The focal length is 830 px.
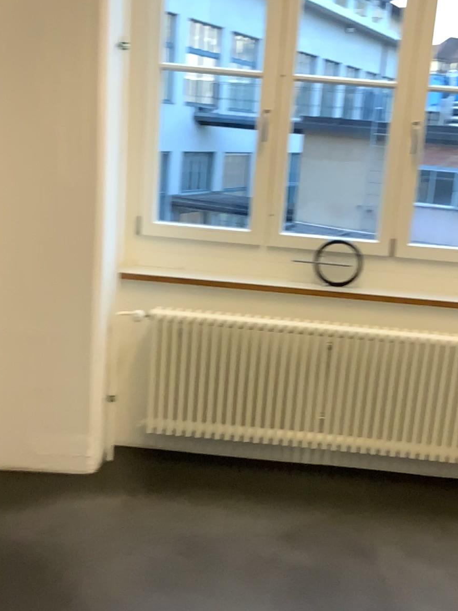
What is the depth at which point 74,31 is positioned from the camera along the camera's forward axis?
339cm

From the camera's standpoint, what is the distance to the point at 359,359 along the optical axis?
12.4 ft

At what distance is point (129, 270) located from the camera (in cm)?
402

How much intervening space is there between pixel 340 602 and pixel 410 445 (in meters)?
1.14

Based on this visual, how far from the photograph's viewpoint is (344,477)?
12.9ft

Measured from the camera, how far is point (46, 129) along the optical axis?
11.4 feet

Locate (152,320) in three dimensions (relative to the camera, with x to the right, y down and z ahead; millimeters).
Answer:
(-353, 70, 3877)

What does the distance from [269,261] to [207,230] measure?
0.35 meters

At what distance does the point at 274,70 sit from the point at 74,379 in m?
1.68

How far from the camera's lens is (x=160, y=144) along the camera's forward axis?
4.02 meters

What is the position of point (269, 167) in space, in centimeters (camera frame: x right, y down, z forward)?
(19, -65, 396)

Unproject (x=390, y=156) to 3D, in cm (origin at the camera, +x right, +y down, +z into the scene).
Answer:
(76, -70, 387)

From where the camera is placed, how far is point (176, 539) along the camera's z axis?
128 inches

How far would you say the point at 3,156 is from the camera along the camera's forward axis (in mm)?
3498

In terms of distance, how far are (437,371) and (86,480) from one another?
166 cm

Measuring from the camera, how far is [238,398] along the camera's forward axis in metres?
3.90
